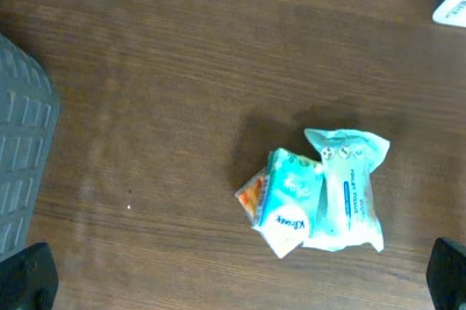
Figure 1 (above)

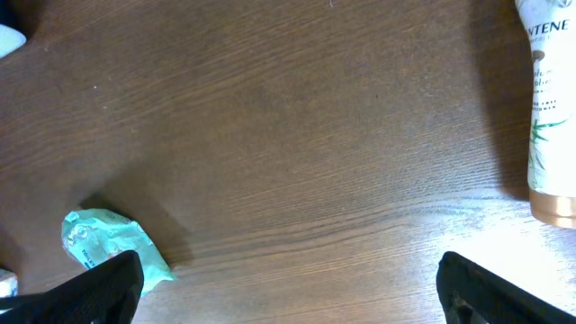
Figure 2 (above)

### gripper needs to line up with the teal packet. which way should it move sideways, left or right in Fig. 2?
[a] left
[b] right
a

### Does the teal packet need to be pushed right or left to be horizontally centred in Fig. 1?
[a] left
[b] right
a

